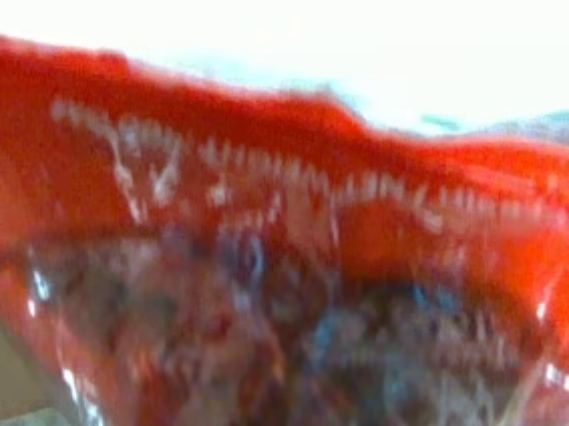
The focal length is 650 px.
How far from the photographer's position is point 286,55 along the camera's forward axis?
31.2cm

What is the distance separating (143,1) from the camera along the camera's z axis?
280mm

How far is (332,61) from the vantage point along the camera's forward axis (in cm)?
31.7

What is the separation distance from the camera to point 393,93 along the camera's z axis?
34.1 centimetres

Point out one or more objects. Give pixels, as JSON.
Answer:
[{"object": "packet", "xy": [310, 328]}]

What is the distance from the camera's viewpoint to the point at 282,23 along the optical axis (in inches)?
11.51

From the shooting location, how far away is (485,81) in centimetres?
33.1

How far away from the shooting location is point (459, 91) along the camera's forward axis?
34.0 centimetres

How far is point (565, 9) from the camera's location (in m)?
0.287
